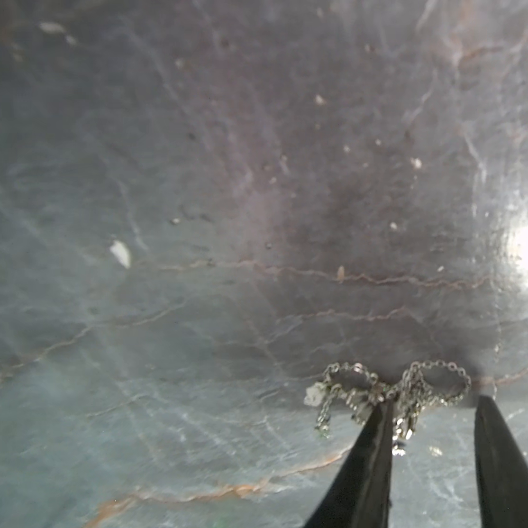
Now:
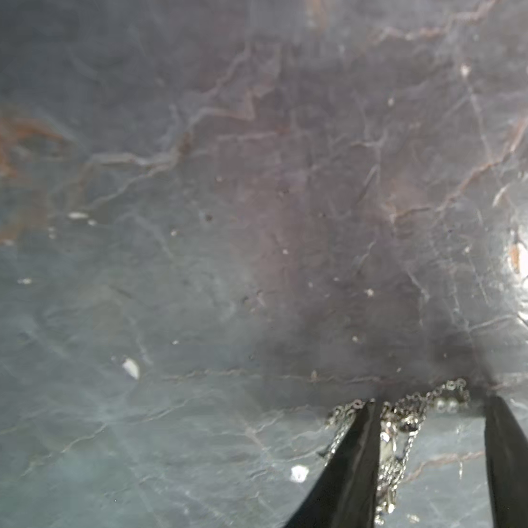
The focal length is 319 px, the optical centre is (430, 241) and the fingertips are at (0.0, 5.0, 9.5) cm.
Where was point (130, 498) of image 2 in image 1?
[117, 421]
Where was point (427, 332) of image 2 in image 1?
[479, 220]
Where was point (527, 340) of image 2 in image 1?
out of view
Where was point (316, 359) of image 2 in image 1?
[345, 250]
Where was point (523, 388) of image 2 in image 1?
out of view
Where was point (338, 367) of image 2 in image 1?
[370, 262]
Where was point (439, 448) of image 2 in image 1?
[474, 368]
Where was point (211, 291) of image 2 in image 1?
[223, 151]
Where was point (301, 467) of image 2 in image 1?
[318, 387]
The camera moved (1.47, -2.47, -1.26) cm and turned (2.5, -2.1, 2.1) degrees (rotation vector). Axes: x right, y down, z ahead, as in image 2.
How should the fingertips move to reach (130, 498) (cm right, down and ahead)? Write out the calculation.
Same point in image 1: (117, 421)
Lens distortion: small, but non-square pixels can throw off triangulation
Depth ≈ 11.0 cm
Right of the camera ≈ -10.4 cm
Down from the camera ≈ 8.3 cm
From the fingertips = (right, down, depth) − fingertips = (-10.4, 8.3, 11.0) − (0.0, 5.0, 9.5) = (-10.4, 3.3, 1.5) cm
Between the fingers? no
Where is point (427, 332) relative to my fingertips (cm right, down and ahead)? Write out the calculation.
Same point in image 1: (479, 220)
Lens distortion: small
With the camera's turn undone = (479, 220) rotated by (-2.5, 2.1, -2.1) degrees = (490, 232)
Disparity in y = 232 − 332 = -100 px
Pixels from centre = 232 − 241 = -9 px
Depth = (focal length × move down − pixels from centre × move ahead) ÷ disparity = (319 × (-2.47) − (-9) × (-1.26)) ÷ (-100) = (-787.93 − 11.34) ÷ (-100) = -799.27 ÷ (-100) = 8.0 cm
Right of the camera ≈ -0.1 cm
Down from the camera ≈ 2.1 cm
From the fingertips = (right, down, depth) − fingertips = (-0.1, 2.1, 8.0) − (0.0, 5.0, 9.5) = (-0.1, -2.9, -1.5) cm
Between the fingers? no
